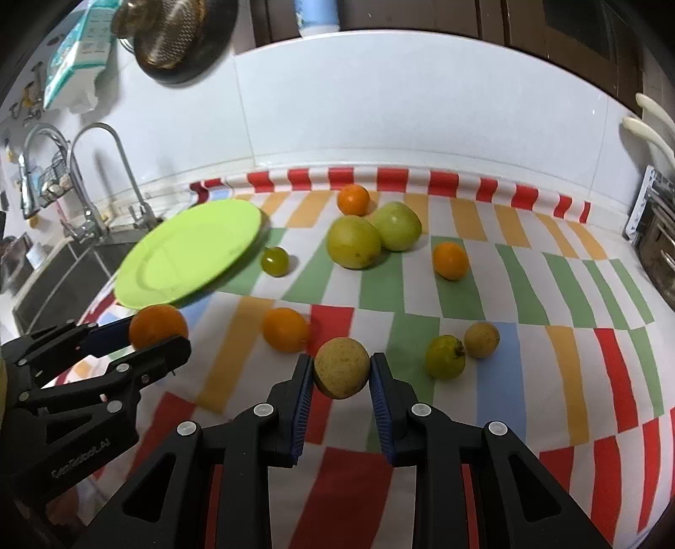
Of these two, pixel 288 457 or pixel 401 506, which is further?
pixel 401 506

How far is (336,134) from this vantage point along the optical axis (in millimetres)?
333

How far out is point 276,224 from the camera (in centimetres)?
32.0

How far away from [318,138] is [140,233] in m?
0.41

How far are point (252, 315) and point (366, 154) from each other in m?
0.28

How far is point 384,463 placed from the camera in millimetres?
126

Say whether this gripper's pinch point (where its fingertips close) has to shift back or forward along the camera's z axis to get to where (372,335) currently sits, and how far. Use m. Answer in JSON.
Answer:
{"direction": "forward", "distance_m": 0.063}

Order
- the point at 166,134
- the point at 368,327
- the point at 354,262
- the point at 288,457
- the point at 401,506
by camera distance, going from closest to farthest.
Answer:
the point at 288,457
the point at 401,506
the point at 368,327
the point at 354,262
the point at 166,134

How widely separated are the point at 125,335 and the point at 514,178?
1.582ft

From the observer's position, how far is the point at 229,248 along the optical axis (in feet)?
0.90

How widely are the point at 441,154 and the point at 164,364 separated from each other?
39.6 centimetres

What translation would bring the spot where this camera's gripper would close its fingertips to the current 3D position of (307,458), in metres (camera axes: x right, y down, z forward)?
(-0.021, 0.064, 0.002)

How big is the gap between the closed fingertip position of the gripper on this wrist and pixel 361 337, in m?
0.06

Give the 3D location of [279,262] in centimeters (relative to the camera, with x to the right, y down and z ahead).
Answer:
(-5.7, -2.7, 23.7)

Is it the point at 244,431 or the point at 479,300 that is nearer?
the point at 244,431

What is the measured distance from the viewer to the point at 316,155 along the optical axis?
0.36 m

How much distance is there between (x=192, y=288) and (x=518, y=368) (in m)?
0.29

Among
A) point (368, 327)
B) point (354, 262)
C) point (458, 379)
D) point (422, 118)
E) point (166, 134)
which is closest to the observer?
point (458, 379)

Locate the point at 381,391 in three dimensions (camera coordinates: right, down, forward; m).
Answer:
(0.015, 0.036, 0.088)

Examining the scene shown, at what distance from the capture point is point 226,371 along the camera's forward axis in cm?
17.7

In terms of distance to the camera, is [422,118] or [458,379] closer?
[458,379]

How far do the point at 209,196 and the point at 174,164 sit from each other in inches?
4.67

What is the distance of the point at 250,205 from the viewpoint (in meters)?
0.33

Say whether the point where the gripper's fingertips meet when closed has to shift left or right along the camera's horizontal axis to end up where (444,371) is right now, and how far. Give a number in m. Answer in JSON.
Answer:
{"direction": "right", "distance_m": 0.065}

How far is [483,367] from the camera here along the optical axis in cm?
16.2

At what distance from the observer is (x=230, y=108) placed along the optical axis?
315 millimetres

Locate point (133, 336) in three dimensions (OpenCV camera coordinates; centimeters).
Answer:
(-12.4, 2.7, 11.7)
